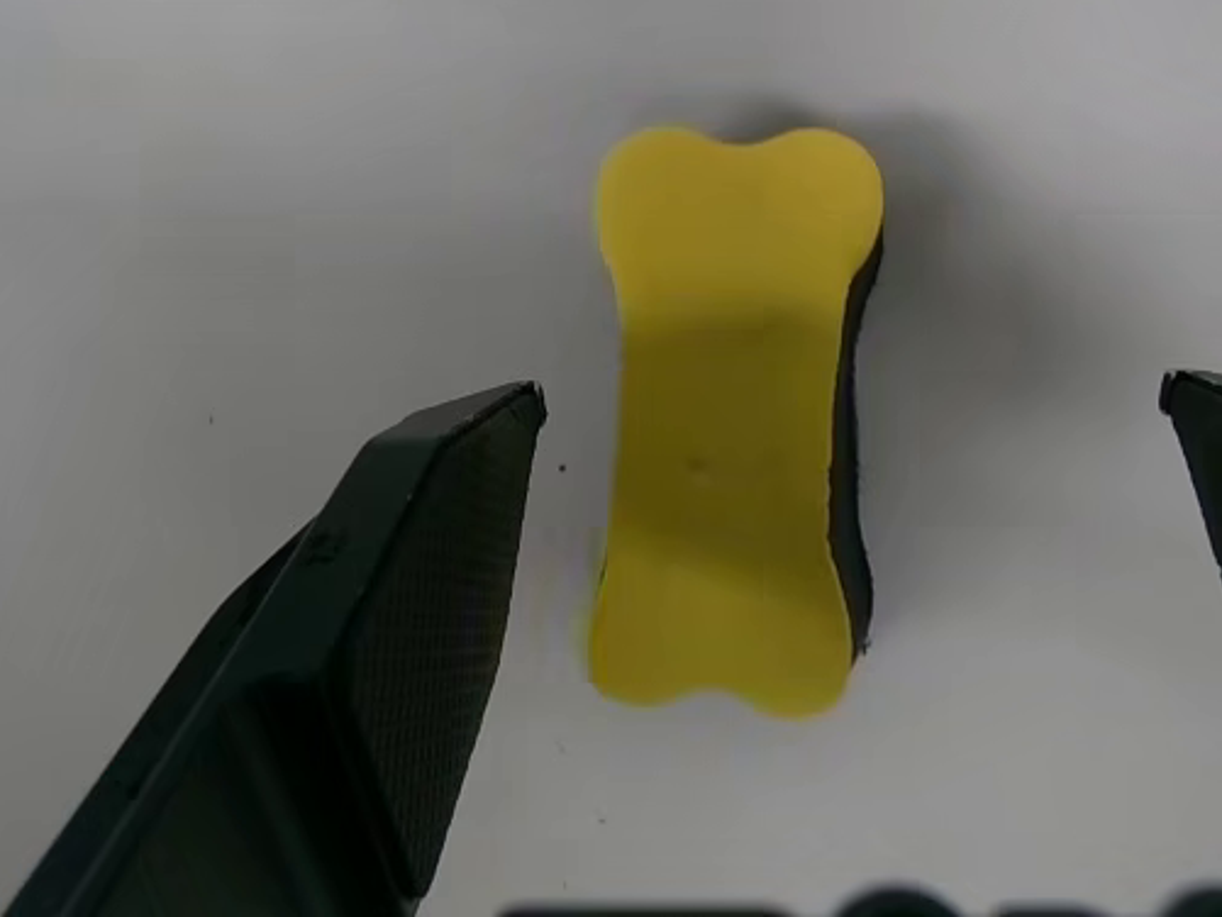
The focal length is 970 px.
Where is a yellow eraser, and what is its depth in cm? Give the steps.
Location: (740, 247)
Opposite edges: (732, 690), (741, 146)
Span in the image = √((741 − 732)² + (690 − 146)²) = 544 px
Real span ≈ 6.5 cm
Distance = focal length × real span / span in the image = 970 × 6.5 / 544 = 11.6 cm
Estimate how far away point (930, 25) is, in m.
0.138
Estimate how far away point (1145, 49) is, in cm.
13.7
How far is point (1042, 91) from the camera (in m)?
0.137
